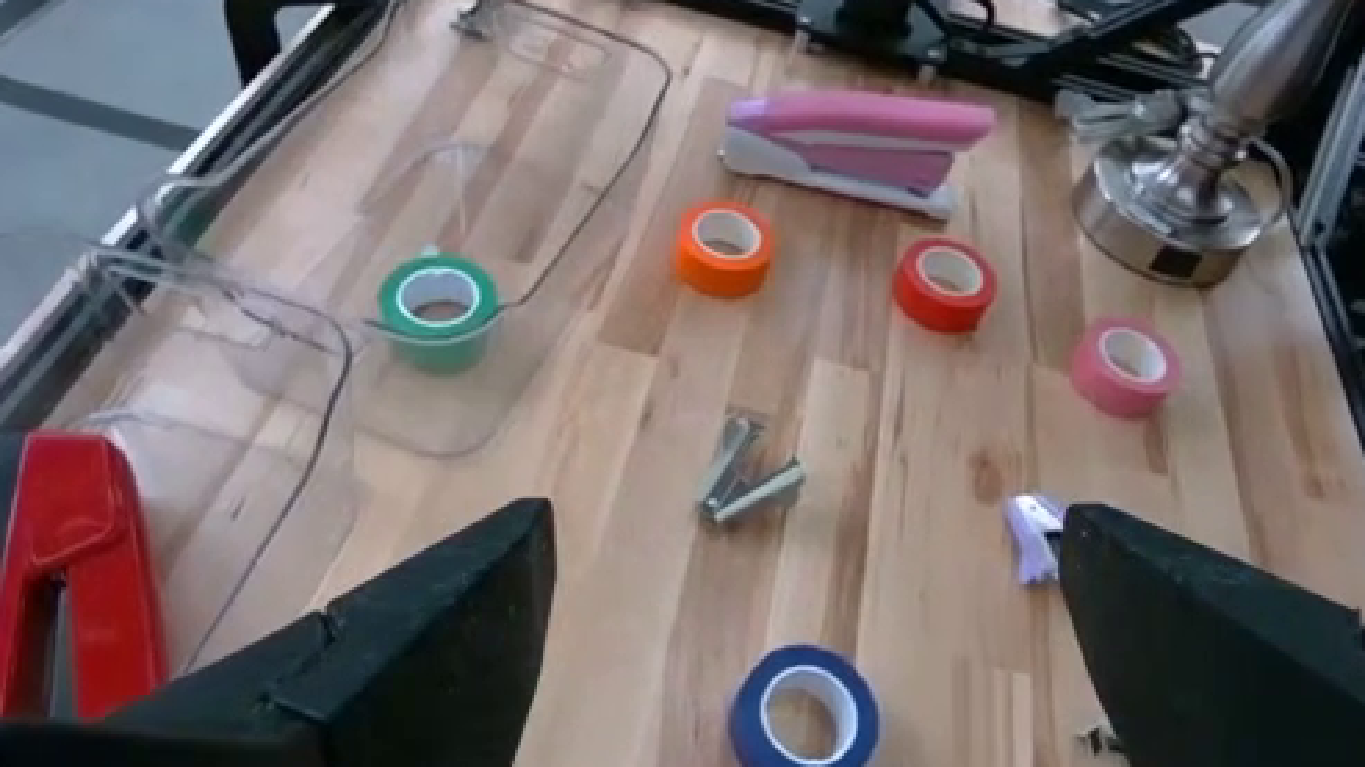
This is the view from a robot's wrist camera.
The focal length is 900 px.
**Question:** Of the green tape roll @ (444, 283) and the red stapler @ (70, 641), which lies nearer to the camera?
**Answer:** The red stapler.

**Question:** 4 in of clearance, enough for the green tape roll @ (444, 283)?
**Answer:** Yes.

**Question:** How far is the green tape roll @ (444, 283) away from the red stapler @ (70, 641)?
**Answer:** 23.6 cm.

